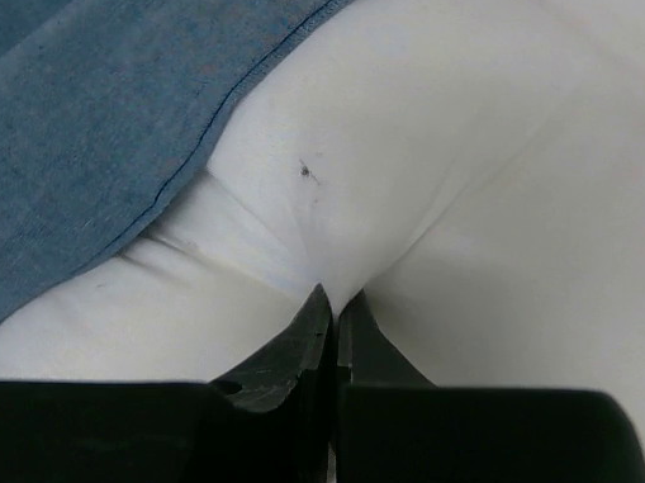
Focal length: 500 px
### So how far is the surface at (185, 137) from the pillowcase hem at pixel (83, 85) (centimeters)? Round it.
Roughly 6 centimeters.

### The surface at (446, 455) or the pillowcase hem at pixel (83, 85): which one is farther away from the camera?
Probably the pillowcase hem at pixel (83, 85).

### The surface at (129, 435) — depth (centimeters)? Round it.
Somewhere near 3 centimeters.

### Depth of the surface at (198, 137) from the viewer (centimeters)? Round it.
The depth is 19 centimeters.

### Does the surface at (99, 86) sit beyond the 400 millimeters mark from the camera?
No

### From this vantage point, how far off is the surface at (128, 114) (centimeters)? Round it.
Around 20 centimeters.

